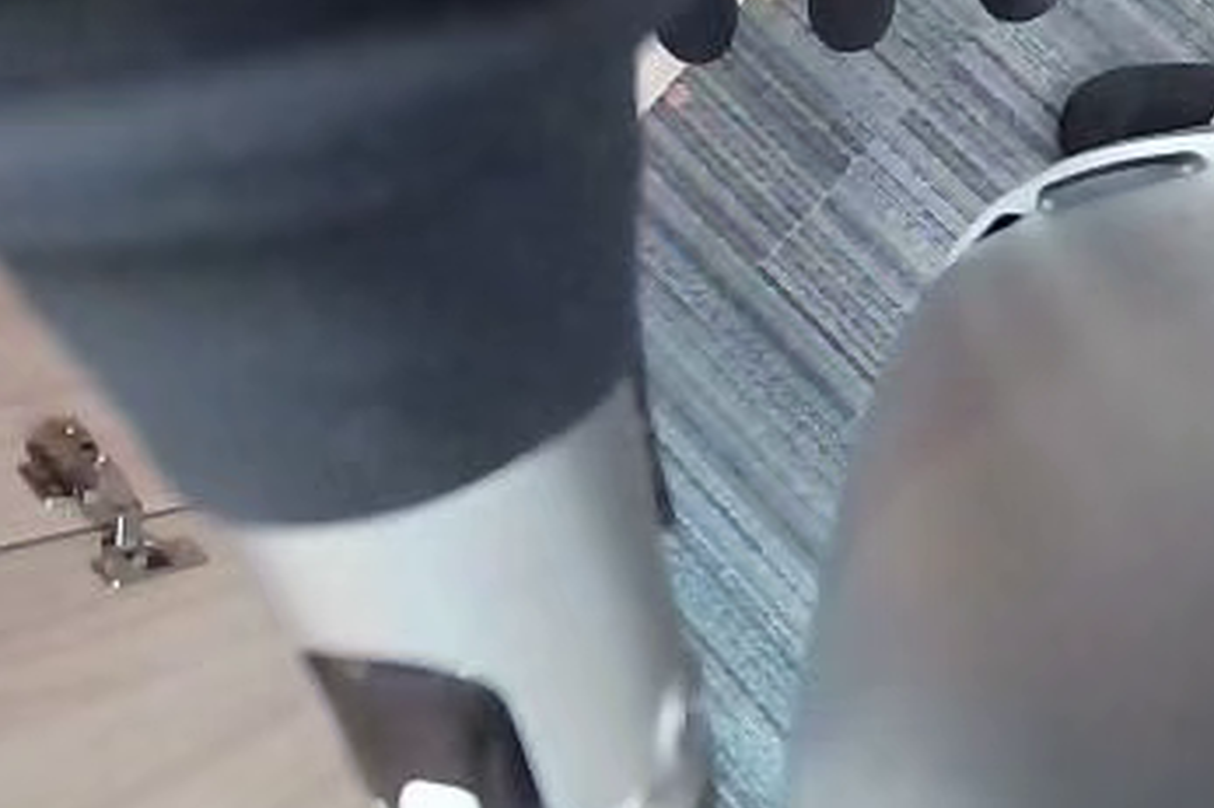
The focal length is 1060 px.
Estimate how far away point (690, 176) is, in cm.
64.6
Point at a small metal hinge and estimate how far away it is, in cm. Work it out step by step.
Location: (92, 480)
Edge pixels: (29, 433), (157, 572)
Apparent size = sqrt((157 - 29)^2 + (572 - 433)^2) = 189 px
Physical size ≈ 9.5 cm
Distance from the camera = focal length * physical size / apparent size = 1060 * 9.5 / 189 = 53.3 cm
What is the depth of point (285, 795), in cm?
52.9
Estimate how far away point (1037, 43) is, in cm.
59.3
